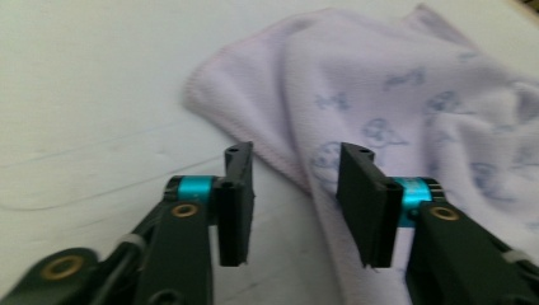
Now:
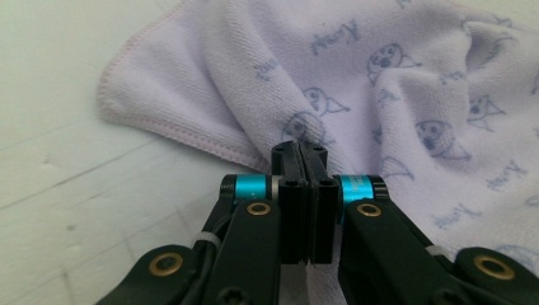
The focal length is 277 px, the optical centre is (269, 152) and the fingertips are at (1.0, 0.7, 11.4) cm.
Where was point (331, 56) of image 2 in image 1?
[395, 94]
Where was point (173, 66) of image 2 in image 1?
[253, 78]
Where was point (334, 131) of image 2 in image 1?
[394, 161]
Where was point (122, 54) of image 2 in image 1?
[214, 58]
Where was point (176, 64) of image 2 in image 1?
[255, 76]
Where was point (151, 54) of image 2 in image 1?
[237, 63]
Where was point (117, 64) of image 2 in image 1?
[209, 64]
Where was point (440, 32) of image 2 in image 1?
[491, 87]
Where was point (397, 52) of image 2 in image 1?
[451, 99]
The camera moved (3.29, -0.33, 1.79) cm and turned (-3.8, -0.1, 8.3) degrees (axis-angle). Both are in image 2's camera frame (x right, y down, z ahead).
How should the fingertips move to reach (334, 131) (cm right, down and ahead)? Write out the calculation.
In image 1: (394, 161)
Lens distortion: small
Corrected for the turn = (394, 161) rotated by (3.8, 0.1, -8.3) degrees = (394, 124)
Shift in x = 394 - 334 = 60 px
Pixels from centre = 394 - 269 = 125 px
Depth = (focal length * move right - pixels from centre * move ahead) / shift = (277 * 3.29 - 125 * 1.79) / 60 = (911.33 - 223.75) / 60 = 687.58 / 60 = 11.5 cm
Right of the camera = (x - centre x) * depth / focal length = (334 - 269) * 11.5 / 277 = 2.7 cm
Down from the camera = (y - centre y) * depth / focal length = (131 - 152) * 11.5 / 277 = -0.9 cm
From the fingertips = (right, down, depth) - fingertips = (2.7, -0.9, 11.5) - (1.0, 0.7, 11.4) = (1.7, -1.6, 0.1) cm
Would the fingertips close on that exact spot? maybe
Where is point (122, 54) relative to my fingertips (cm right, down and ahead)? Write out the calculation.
In image 1: (214, 58)
Lens distortion: small
Corrected for the turn = (214, 58) rotated by (3.8, 0.1, -8.3) degrees = (199, 46)
Shift in x = 199 - 122 = 77 px
Pixels from centre = 199 - 269 = -70 px
Depth = (focal length * move right - pixels from centre * move ahead) / shift = (277 * 3.29 - (-70) * 1.79) / 77 = (911.33 - (-125.3)) / 77 = 1036.63 / 77 = 13.5 cm
Right of the camera = (x - centre x) * depth / focal length = (122 - 269) * 13.5 / 277 = -7.2 cm
Down from the camera = (y - centre y) * depth / focal length = (54 - 152) * 13.5 / 277 = -4.8 cm
From the fingertips = (right, down, depth) - fingertips = (-7.2, -4.8, 13.5) - (1.0, 0.7, 11.4) = (-8.2, -5.5, 2.1) cm
Would the fingertips close on that exact spot? no
